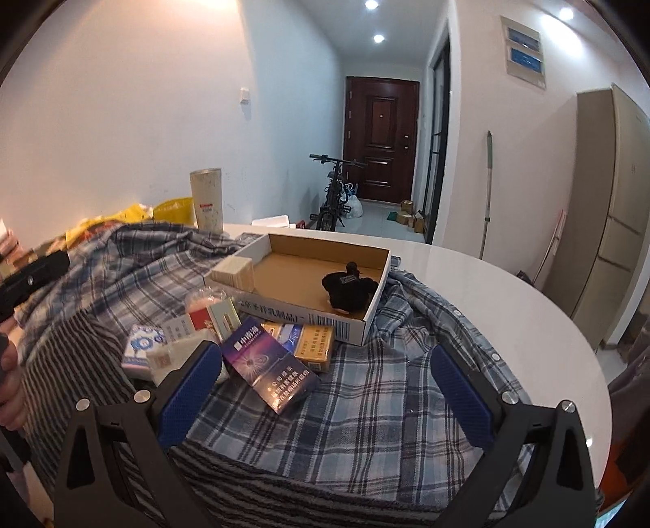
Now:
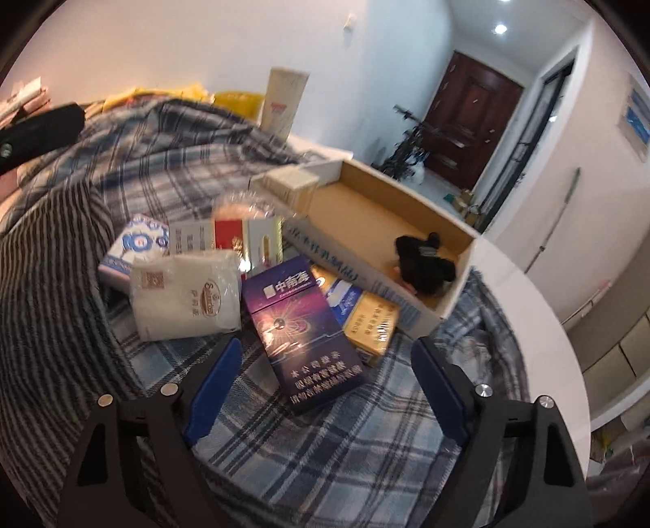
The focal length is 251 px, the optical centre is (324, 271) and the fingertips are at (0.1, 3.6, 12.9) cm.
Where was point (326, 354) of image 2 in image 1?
[284, 370]
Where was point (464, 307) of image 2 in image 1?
[394, 306]
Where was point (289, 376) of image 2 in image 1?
[266, 392]
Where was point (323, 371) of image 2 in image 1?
[285, 380]
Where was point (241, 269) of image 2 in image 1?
[217, 339]
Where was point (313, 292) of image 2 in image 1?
[264, 336]
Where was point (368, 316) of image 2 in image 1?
[310, 340]
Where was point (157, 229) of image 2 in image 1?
[151, 332]
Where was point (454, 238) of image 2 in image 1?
[373, 257]
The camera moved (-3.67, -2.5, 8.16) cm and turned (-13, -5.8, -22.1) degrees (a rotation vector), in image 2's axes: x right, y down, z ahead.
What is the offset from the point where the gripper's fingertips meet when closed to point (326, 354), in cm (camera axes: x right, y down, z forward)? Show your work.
In image 1: (284, 370)
Lens distortion: small
With the camera's turn undone = (284, 370) rotated by (13, 5.8, 22.1) degrees = (289, 293)
Shift in y = 293 − 354 = -61 px
Pixels from centre = 293 − 271 = 22 px
Depth = (focal length × move down − pixels from centre × move ahead) / shift = (251 × (-2.5) − 22 × 8.16) / (-61) = (-627.5 − 179.52) / (-61) = -807.02 / (-61) = 13.2 cm
Right of the camera = (x − centre x) × depth / focal length = (326 − 324) × 13.2 / 251 = 0.1 cm
Down from the camera = (y − centre y) × depth / focal length = (354 − 271) × 13.2 / 251 = 4.4 cm
Offset = (right, down, depth) − fingertips = (0.1, 4.4, 13.2) − (0.1, 3.6, 12.9) = (0.0, 0.8, 0.3) cm
Would closing now pinch that exact spot? yes
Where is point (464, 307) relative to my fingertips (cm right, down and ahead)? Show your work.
In image 1: (394, 306)
Lens distortion: too large to triangulate
Estimated depth ≈ 23.6 cm
Right of the camera ≈ 15.1 cm
Down from the camera ≈ 3.9 cm
Offset = (right, down, depth) − fingertips = (15.1, 3.9, 23.6) − (0.1, 3.6, 12.9) = (15.0, 0.3, 10.7) cm
Would closing now pinch that exact spot? no
